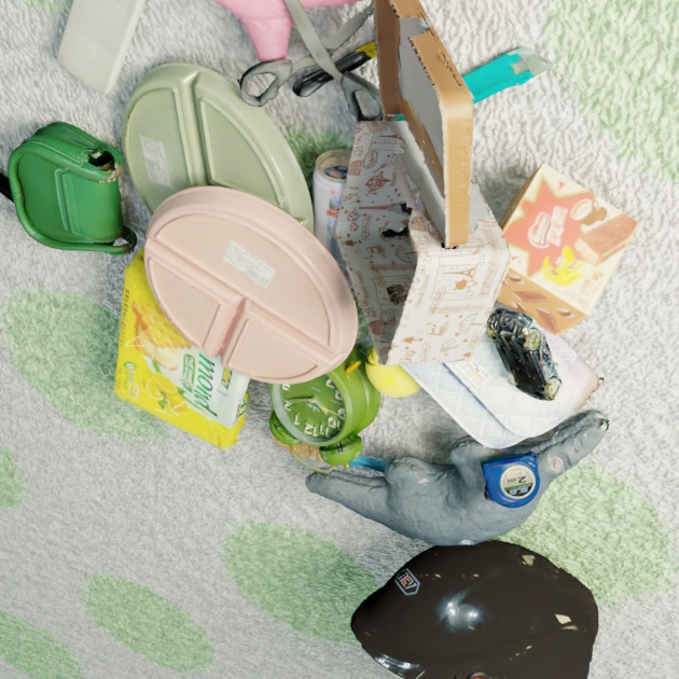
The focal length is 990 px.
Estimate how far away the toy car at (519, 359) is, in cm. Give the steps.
Edges: (499, 307), (552, 400)
Physical size ≈ 9.3 cm
Size in the image = √((552 - 499)² + (400 - 307)²) = 107 px
Depth = focal length · physical size / size in the image = 990 · 9.3 / 107 = 86.0 cm
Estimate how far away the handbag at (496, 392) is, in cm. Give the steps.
Edges: (401, 366), (601, 382)
Physical size ≈ 19.0 cm
Size in the image = √((601 - 401)² + (382 - 366)²) = 201 px
Depth = focal length · physical size / size in the image = 990 · 19.0 / 201 = 93.6 cm
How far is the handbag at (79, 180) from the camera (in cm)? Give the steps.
Edges: (69, 123), (69, 250)
Physical size ≈ 12.9 cm
Size in the image = 250 - 123 = 127 px
Depth = focal length · physical size / size in the image = 990 · 12.9 / 127 = 100.6 cm
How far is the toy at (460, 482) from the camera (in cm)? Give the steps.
Edges: (309, 490), (608, 419)
Physical size ≈ 33.2 cm
Size in the image = √((608 - 309)² + (490 - 419)²) = 307 px
Depth = focal length · physical size / size in the image = 990 · 33.2 / 307 = 107.1 cm
